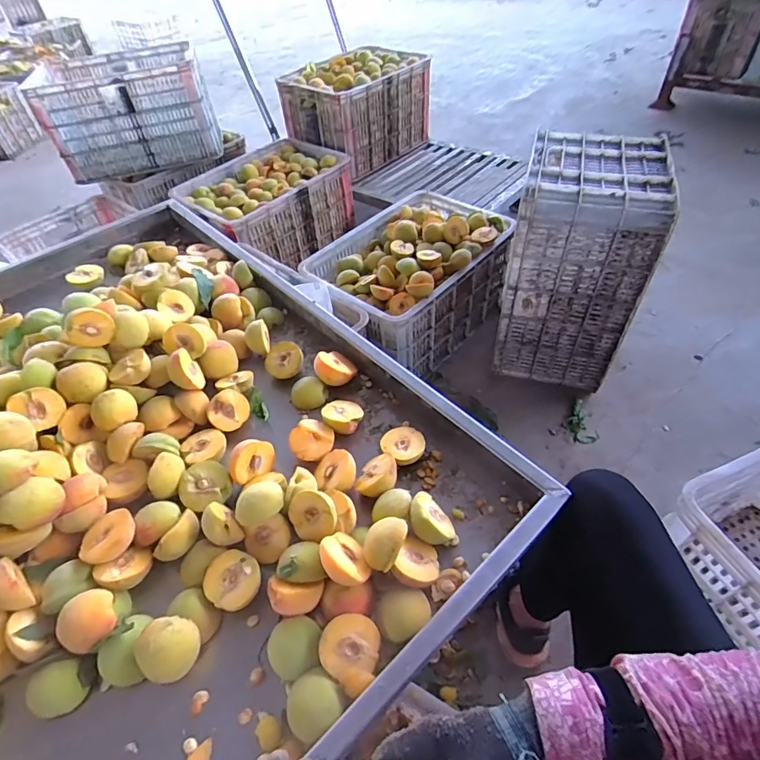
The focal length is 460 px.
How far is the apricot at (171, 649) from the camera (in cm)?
48.1
